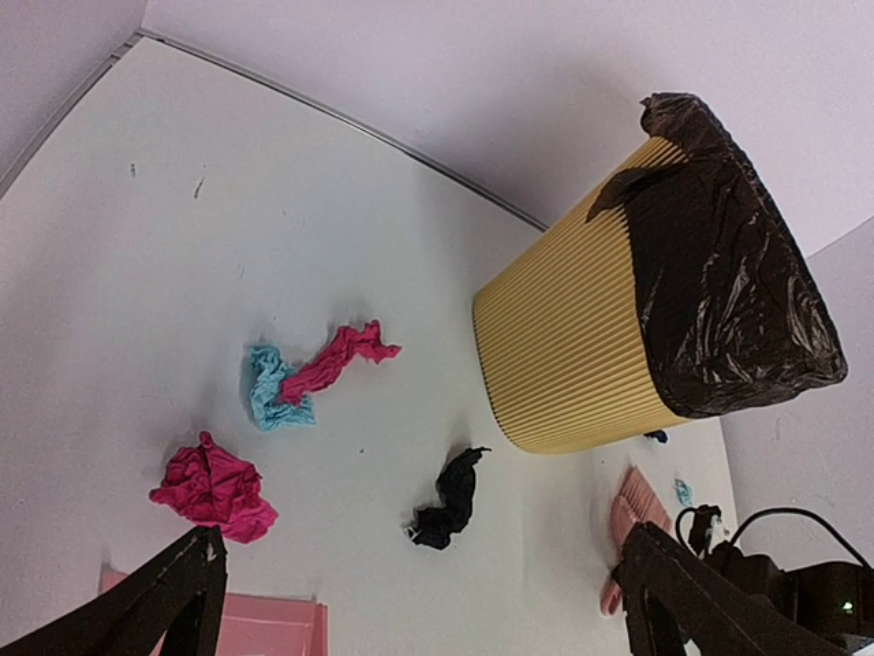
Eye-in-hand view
Which would a vertical shutter slit moving right-to-left across the frame expose last, the black scrap at [432, 529] or the light blue scrap at [271, 416]?
a. the black scrap b. the light blue scrap
b
Looking through the camera, which side of the light blue scrap at [271, 416] does the black scrap at [432, 529] sit on, left or right?
a. left b. right
b
Trimming the image from the top edge downward, which of the light blue scrap at [271, 416] or the black scrap at [432, 529] stays visible longer?
a. the black scrap b. the light blue scrap
a
